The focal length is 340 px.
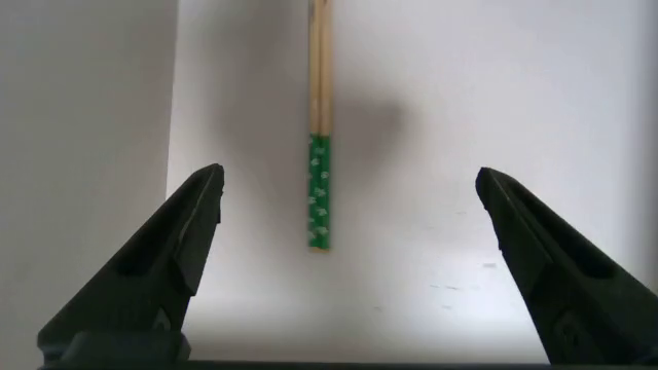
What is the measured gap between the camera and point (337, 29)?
222mm

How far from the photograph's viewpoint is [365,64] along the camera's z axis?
22.5cm

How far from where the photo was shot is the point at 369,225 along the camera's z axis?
23.2 centimetres

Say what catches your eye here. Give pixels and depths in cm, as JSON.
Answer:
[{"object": "chopsticks", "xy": [320, 154], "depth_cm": 22.4}]

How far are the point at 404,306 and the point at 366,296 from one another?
0.089 feet

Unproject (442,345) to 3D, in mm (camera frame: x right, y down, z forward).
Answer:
(80, 111, 232)

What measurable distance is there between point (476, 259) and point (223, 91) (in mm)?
205

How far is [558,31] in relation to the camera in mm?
219

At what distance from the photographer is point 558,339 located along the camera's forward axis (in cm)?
8.5

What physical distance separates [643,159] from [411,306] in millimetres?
183

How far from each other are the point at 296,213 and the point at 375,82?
4.06 inches

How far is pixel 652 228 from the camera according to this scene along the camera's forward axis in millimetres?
223

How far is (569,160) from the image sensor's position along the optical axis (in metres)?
0.23

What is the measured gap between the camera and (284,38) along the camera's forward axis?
0.23 m

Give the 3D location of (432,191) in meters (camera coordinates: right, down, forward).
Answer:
(0.072, 0.005, 0.230)
